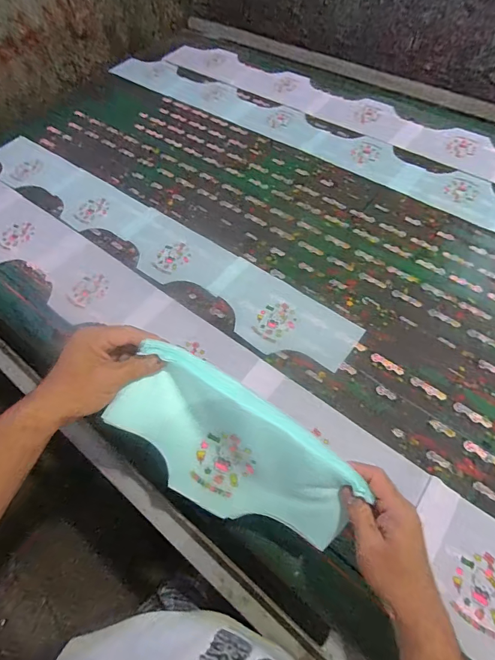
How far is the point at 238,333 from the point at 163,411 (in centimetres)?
30.0

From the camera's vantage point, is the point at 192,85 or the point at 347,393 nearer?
the point at 347,393

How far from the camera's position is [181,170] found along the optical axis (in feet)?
3.336

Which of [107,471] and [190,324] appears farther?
[190,324]

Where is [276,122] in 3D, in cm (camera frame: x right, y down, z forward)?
(8.5, -60.8, 110.5)

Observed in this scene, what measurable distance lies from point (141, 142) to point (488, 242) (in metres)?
0.938

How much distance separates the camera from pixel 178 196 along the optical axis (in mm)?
954

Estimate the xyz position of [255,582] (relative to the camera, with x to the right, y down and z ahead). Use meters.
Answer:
(0.011, 0.354, 0.530)

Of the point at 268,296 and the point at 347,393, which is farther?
the point at 268,296

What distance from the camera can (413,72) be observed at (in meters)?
1.569

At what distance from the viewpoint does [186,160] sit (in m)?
1.039

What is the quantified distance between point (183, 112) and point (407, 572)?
1.260m

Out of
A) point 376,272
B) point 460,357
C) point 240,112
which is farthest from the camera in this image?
point 240,112

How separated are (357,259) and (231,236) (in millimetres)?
286

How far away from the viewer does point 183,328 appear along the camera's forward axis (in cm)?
74.0

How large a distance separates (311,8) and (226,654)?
2.229 meters

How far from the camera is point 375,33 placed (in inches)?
62.44

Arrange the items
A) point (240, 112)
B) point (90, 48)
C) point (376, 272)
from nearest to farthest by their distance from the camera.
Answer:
point (376, 272)
point (240, 112)
point (90, 48)

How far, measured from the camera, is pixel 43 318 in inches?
31.35

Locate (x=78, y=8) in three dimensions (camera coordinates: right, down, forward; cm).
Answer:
(-89.0, -169.0, 198.4)

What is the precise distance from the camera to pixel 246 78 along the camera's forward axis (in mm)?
1268

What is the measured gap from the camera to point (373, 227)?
860mm

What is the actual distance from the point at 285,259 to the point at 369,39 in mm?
1418
